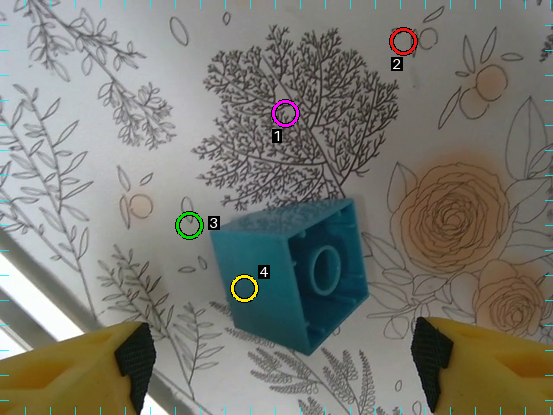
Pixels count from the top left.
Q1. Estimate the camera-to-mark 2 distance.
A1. ~3.9 in

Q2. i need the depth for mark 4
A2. ~3.7 in

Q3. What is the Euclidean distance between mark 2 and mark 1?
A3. ~1.6 in

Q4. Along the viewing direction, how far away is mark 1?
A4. ~4.0 in

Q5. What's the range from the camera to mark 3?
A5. ~4.2 in

